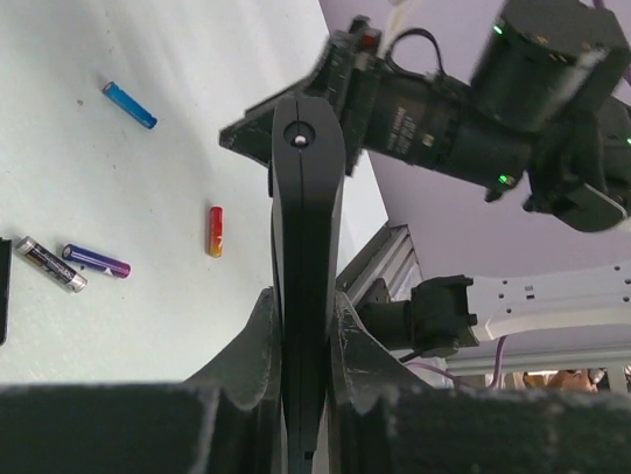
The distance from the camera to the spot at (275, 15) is 580 mm.
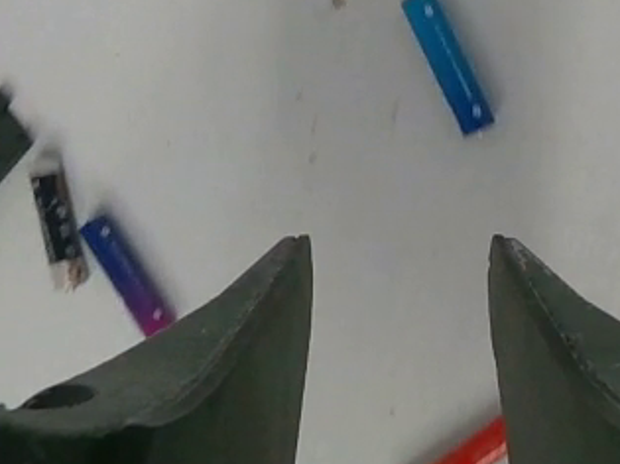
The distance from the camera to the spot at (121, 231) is 259 mm.
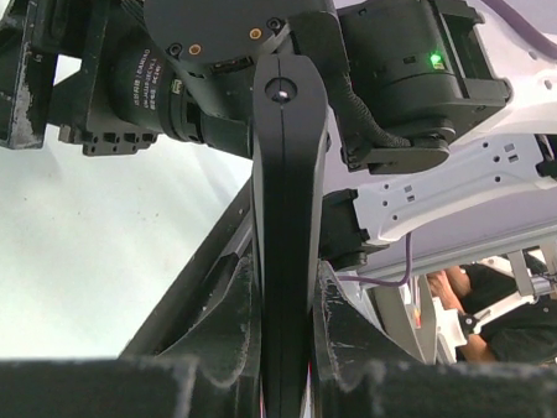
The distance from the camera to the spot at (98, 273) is 362 mm.
